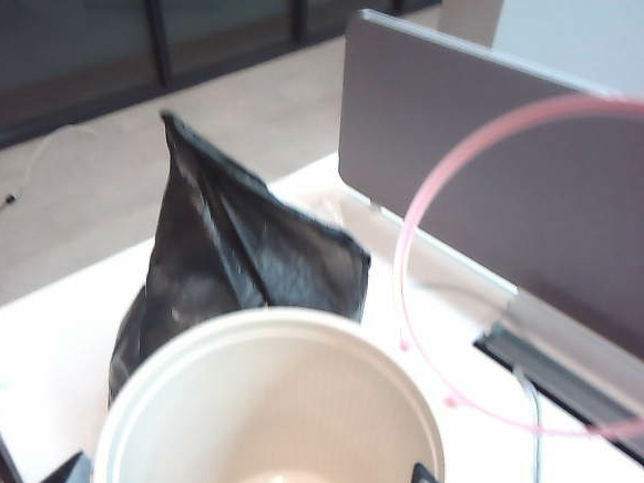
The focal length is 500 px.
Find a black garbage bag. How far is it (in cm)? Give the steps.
Location: (234, 249)
Edge pixels: (151, 258), (362, 303)
Size in the image = √((362 − 151)² + (303 − 258)²) = 216 px
Real size ≈ 22.0 cm
Distance from the camera = focal length × real size ÷ size in the image = 500 × 22.0 ÷ 216 = 50.9 cm
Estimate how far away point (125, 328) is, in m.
0.56
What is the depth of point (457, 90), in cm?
70.6
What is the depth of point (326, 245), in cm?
48.4
